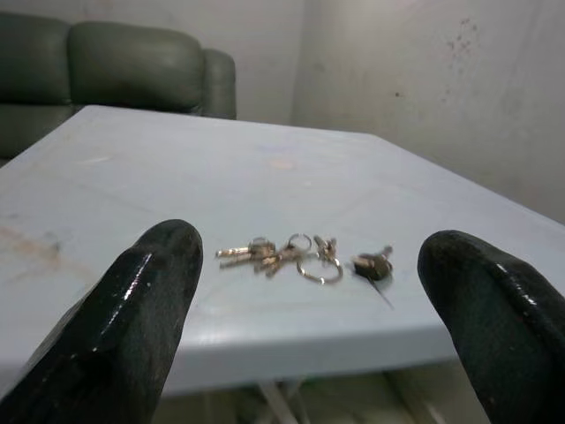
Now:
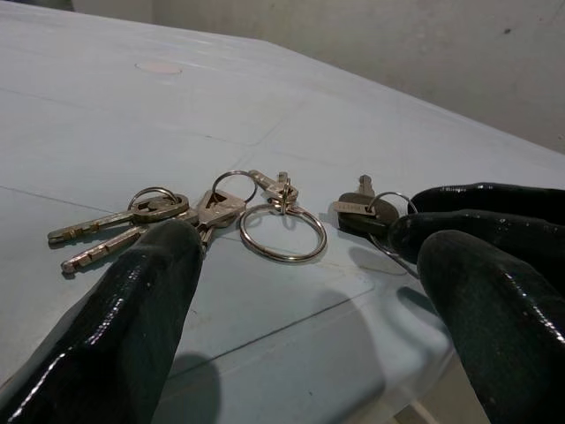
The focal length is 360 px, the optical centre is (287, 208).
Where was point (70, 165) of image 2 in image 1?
[226, 224]
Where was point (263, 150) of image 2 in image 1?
[329, 225]
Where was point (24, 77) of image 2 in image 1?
[207, 173]
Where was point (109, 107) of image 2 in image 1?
[247, 193]
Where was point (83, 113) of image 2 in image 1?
[234, 196]
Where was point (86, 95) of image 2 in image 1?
[236, 185]
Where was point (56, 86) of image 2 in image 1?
[222, 179]
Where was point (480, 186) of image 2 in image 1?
hidden
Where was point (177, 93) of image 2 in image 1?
[288, 184]
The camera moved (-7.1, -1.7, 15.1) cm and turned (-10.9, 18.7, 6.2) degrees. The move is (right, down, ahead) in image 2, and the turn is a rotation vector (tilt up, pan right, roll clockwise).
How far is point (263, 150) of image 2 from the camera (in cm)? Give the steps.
Same point in image 1: (329, 225)
Lens distortion: small
Corrected for the turn = (329, 225) rotated by (10.9, -18.7, -6.2) degrees = (208, 157)
Parallax in x = 208 − 263 = -55 px
Pixels from centre = 208 − 287 = -79 px
Depth = (focal length × move right − pixels from centre × move ahead) ÷ parallax = (360 × (-7.1) − (-79) × 15.1) ÷ (-55) = (-2556 − (-1192.9)) ÷ (-55) = -1363.1 ÷ (-55) = 24.8 cm
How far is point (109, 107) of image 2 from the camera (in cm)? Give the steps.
Same point in image 1: (247, 193)
Lens distortion: small
Corrected for the turn = (247, 193) rotated by (10.9, -18.7, -6.2) degrees = (110, 129)
Parallax in y = 129 − 107 = 22 px
Pixels from centre = 129 − 208 = -79 px
Depth = (focal length × move down − pixels from centre × move ahead) ÷ parallax = (360 × (-1.7) − (-79) × 15.1) ÷ 22 = (-612 − (-1192.9)) ÷ 22 = 580.9 ÷ 22 = 26.4 cm
